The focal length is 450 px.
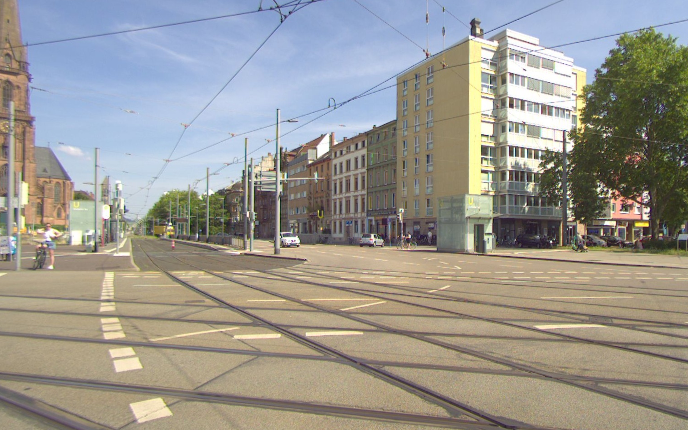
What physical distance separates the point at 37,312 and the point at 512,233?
166 ft

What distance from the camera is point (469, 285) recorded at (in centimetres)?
1251

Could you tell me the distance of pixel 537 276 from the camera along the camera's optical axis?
14.5 meters

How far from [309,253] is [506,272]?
53.2 ft

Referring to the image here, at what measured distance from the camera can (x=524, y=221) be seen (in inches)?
2150

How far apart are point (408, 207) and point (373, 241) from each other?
12936 millimetres

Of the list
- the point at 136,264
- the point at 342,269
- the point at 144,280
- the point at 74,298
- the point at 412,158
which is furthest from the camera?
the point at 412,158

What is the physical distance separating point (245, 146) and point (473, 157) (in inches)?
1000

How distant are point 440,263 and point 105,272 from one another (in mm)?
13740

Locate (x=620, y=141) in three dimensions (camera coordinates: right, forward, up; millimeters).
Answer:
(25117, 38768, 6411)

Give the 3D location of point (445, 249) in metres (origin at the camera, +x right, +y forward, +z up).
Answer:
(7.88, 33.91, -2.51)

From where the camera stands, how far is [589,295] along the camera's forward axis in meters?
10.2

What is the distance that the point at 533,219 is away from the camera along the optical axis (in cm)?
5370

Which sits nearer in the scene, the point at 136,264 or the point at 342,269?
the point at 342,269

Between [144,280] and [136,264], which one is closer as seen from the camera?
[144,280]

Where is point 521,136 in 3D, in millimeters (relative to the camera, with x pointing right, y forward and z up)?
(20894, 51359, 8851)

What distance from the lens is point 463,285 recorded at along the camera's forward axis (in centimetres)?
1251

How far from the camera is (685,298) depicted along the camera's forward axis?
977 centimetres

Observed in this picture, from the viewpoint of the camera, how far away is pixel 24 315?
9.03 metres

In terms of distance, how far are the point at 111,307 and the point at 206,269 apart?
958cm

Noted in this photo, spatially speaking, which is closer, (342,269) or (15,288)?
(15,288)

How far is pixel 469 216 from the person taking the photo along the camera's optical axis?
33045 mm

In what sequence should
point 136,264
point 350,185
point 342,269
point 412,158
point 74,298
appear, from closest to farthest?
point 74,298
point 342,269
point 136,264
point 412,158
point 350,185
